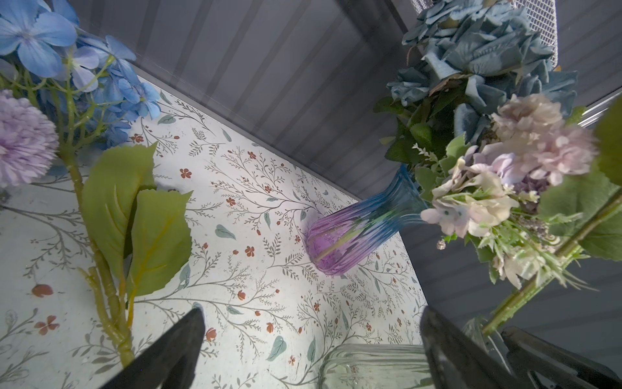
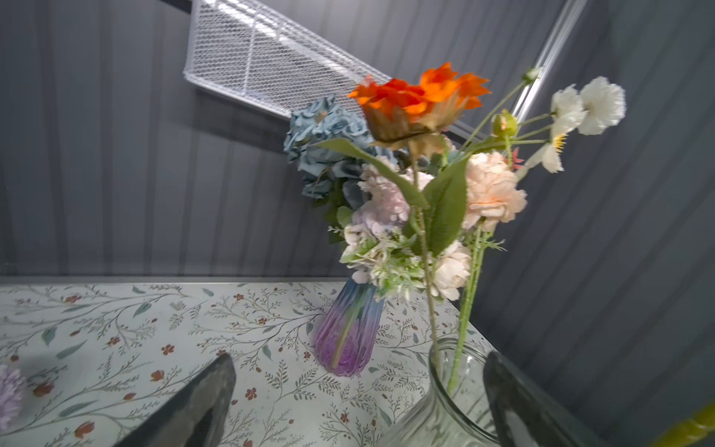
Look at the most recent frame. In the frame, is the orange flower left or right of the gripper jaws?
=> left
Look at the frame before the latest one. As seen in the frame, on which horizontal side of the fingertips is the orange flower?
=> left
